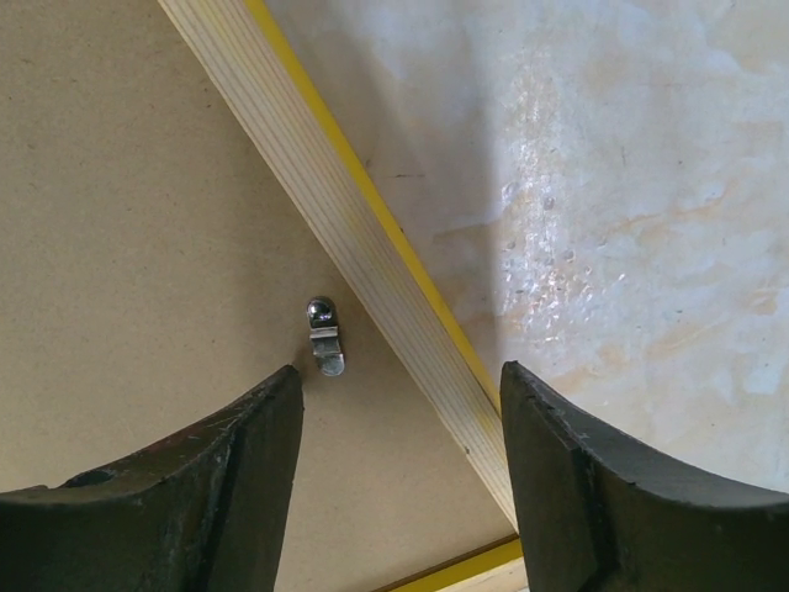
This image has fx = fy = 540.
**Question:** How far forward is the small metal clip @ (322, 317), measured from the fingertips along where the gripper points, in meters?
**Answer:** 0.012 meters

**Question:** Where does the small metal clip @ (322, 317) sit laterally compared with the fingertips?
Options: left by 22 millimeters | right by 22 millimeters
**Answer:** left by 22 millimeters

